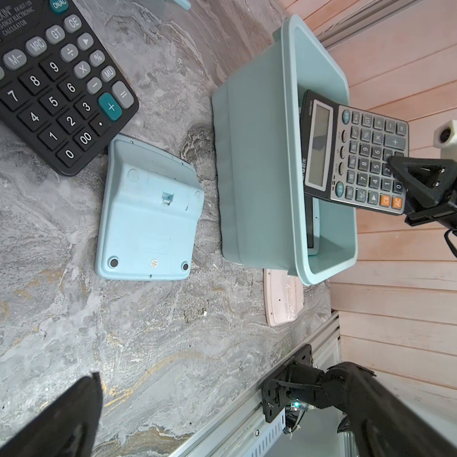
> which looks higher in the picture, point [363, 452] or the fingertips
the fingertips
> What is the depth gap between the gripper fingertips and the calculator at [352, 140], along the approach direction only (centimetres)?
roughly 32.2 centimetres
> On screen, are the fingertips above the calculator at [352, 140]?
no
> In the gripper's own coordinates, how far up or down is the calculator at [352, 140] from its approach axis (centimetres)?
up by 3.6 centimetres
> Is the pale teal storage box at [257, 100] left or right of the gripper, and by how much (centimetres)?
right by 4.1 centimetres
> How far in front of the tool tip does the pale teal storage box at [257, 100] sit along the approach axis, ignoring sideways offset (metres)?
roughly 0.289 metres
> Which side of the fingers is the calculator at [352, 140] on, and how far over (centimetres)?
right by 18.2 centimetres
